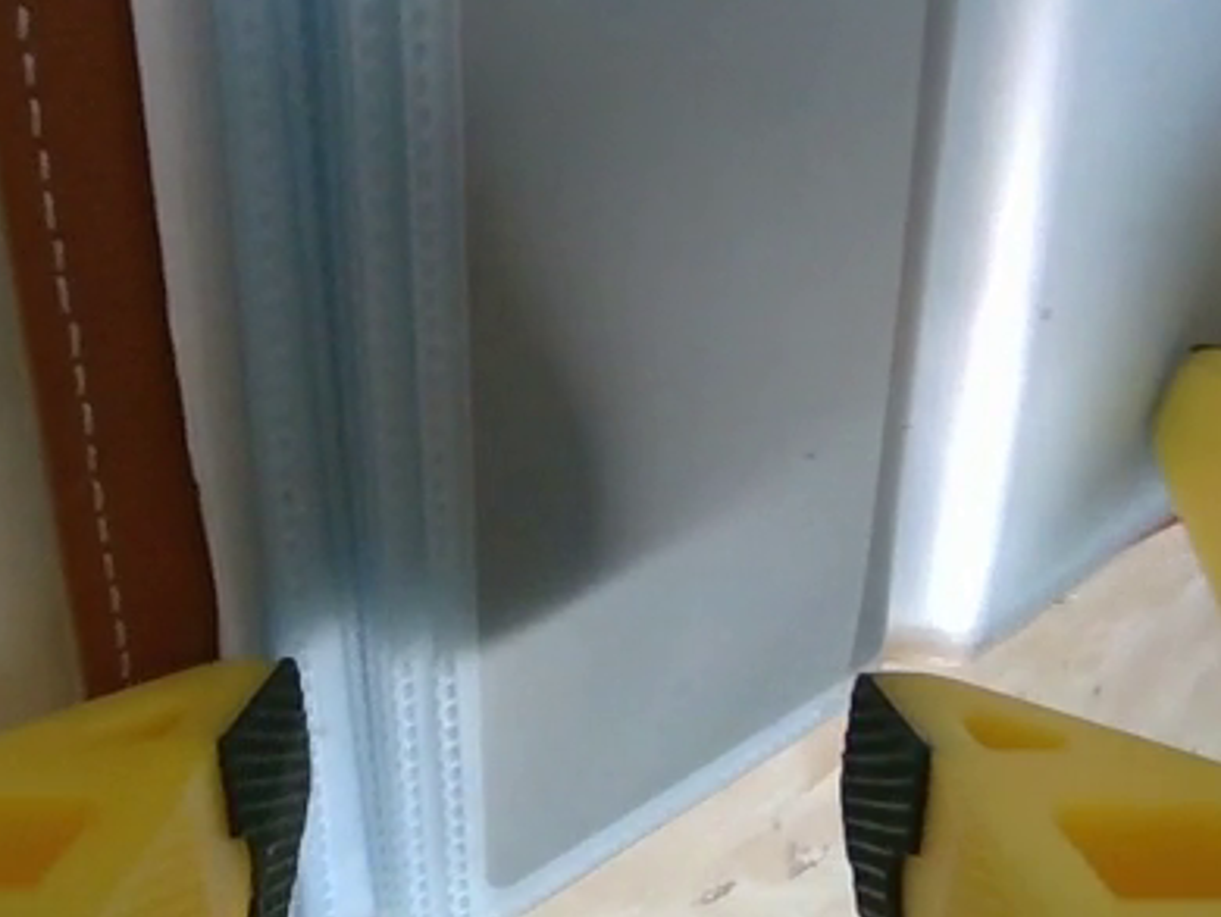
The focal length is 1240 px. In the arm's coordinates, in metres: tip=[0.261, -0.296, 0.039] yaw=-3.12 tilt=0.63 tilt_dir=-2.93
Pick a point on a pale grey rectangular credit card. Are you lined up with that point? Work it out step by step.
Pale grey rectangular credit card: at (684, 330)
Where the gripper would land if lowered vertically: (513, 664)
Gap right in the picture ≈ 0.017 m
Gap up in the picture ≈ 0.027 m
Picture right, in the arm's axes = (cos(yaw), sin(yaw)) = (cos(-3.12), sin(-3.12)) = (-1.000, -0.022)
Picture up, in the arm's axes = (-sin(yaw), cos(yaw)) = (0.022, -1.000)
Move = gap right × picture right + gap up × picture up = 0.017 × (-1.000, -0.022) + 0.027 × (0.022, -1.000) = (-0.016, -0.027) m
Goal = tip + move = (0.261, -0.296) + (-0.016, -0.027) = (0.245, -0.323) m
Length of the move = √((-0.016)² + (-0.027)²) = 0.031 m
Lined up (within 0.02 m)? 0.031 ≥ 0.02, so no
